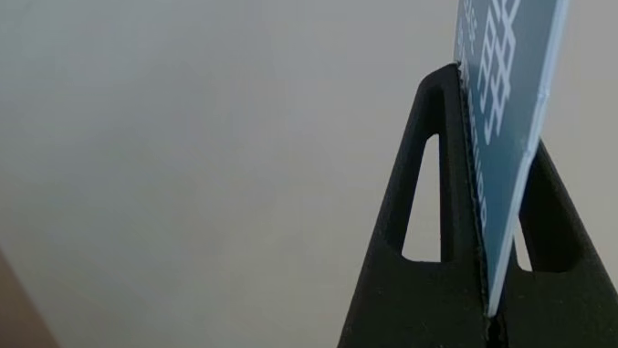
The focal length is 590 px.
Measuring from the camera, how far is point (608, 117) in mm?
285

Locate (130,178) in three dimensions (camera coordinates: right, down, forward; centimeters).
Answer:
(-12.5, 0.2, 45.2)

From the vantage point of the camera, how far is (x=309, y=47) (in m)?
0.330

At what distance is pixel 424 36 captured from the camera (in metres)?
0.297

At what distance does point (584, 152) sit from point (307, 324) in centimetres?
27.8

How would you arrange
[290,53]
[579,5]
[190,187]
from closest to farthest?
[579,5], [290,53], [190,187]

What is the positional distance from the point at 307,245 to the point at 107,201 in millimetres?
157

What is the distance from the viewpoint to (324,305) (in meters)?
0.474

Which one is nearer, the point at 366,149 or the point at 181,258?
the point at 366,149

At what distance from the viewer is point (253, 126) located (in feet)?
1.257

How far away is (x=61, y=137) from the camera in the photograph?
454 millimetres

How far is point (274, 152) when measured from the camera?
0.391 meters

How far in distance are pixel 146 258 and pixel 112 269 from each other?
0.148 feet

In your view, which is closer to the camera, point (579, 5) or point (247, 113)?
point (579, 5)

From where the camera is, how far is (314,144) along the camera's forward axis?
375 millimetres

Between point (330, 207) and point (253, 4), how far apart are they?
0.149 metres

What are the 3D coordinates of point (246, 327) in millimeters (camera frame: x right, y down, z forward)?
(-50, 127, 524)

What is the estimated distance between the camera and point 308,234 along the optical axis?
1.407 ft

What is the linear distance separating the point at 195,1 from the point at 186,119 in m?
0.087

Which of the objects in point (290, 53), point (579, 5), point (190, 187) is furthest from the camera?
point (190, 187)

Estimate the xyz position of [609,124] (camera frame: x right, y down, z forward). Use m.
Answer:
(0.158, -0.025, 0.288)

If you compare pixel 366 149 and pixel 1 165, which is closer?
pixel 366 149

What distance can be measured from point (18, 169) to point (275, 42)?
10.41 inches
